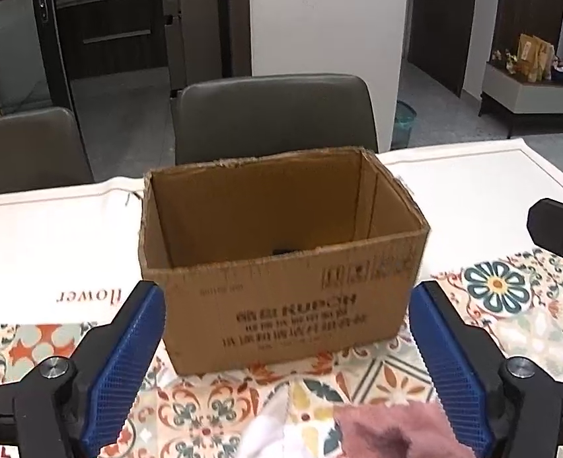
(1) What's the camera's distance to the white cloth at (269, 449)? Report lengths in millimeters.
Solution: I'd say 321 mm.
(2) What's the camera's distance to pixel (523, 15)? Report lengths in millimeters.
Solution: I'd say 2100 mm.
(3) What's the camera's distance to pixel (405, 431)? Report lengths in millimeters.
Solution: I'd say 288 mm.
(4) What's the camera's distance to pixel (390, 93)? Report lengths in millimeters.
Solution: I'd say 1536 mm.
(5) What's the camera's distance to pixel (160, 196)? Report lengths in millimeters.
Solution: I'd say 406 mm.
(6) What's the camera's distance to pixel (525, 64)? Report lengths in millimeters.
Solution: I'd say 2072 mm.
